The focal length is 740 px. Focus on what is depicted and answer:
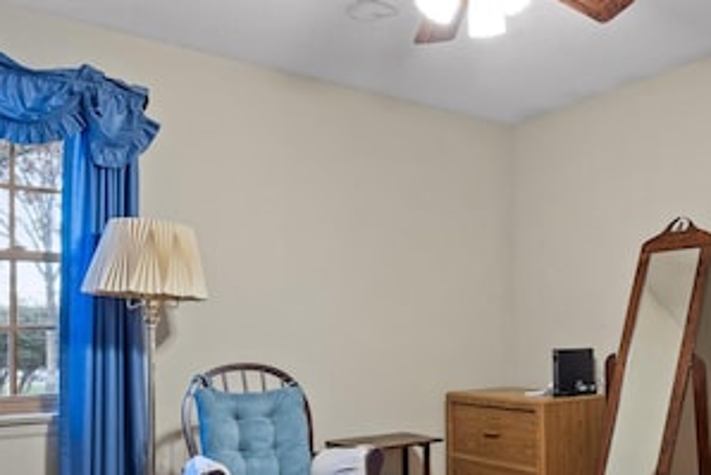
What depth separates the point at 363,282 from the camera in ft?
14.1

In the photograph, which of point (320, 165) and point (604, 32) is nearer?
point (604, 32)

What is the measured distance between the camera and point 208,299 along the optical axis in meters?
3.78

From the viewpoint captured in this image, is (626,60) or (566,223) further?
(566,223)

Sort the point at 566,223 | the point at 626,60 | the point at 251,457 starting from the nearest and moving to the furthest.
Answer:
the point at 251,457 < the point at 626,60 < the point at 566,223

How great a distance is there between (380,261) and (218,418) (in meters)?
1.53

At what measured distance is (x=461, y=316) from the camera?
463 cm

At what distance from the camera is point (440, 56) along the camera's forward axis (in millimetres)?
3846

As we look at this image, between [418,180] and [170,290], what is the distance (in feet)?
6.23

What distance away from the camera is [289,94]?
4.16 metres

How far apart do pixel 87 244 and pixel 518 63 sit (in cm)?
223

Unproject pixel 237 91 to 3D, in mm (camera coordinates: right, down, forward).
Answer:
(-565, -708, 3997)

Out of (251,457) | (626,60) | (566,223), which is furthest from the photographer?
(566,223)

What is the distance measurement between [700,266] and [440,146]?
1.81 meters

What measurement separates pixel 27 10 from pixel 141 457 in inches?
76.9

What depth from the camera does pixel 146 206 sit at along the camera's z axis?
369cm

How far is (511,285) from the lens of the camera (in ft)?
15.9

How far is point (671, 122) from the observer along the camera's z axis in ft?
12.7

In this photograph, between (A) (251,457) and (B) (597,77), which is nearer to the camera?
(A) (251,457)

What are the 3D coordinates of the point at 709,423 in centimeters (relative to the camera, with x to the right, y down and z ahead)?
(175, 91, 339)

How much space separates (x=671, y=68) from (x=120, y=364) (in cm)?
308

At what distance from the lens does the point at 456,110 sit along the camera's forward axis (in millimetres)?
4733

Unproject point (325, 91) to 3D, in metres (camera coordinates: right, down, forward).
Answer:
(-0.14, -0.78, 4.27)
